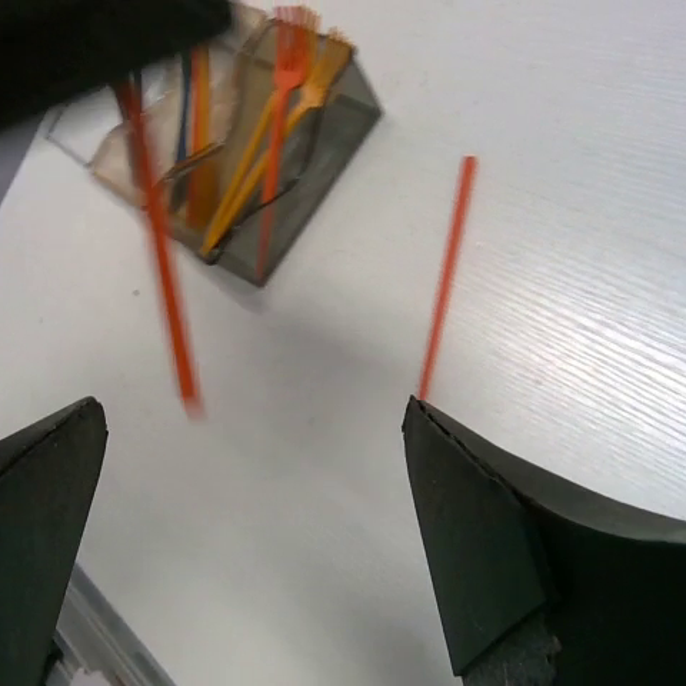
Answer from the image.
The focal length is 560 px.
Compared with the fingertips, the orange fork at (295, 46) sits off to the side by 1.5 centimetres to the right.
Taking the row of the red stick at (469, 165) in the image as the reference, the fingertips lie below it.
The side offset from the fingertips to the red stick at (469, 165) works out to 12.5 centimetres to the right.
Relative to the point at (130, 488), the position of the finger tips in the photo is higher.
